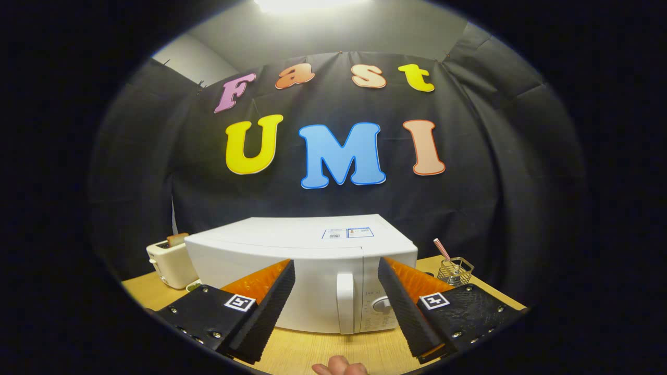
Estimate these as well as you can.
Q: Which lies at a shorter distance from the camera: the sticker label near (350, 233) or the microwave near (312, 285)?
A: microwave
